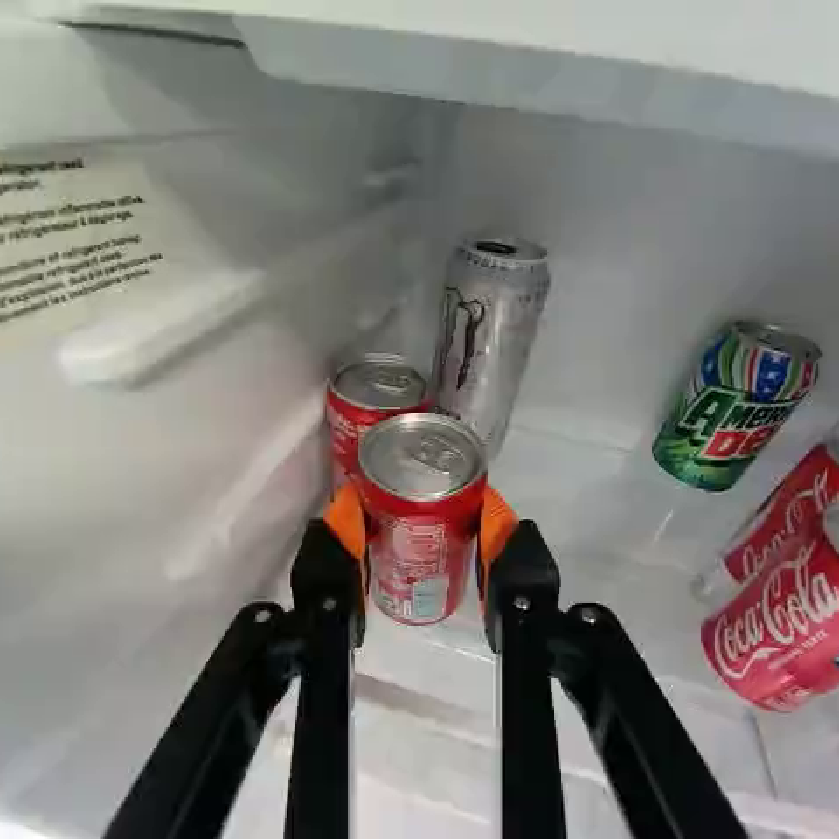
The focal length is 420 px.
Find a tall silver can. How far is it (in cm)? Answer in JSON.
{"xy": [495, 324], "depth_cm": 25.4}
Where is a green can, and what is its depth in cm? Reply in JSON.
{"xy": [736, 404], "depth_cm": 28.6}
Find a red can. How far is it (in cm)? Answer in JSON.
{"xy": [423, 506], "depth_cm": 14.0}
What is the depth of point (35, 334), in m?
0.089
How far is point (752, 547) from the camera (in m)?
0.251
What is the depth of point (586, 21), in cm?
5.6
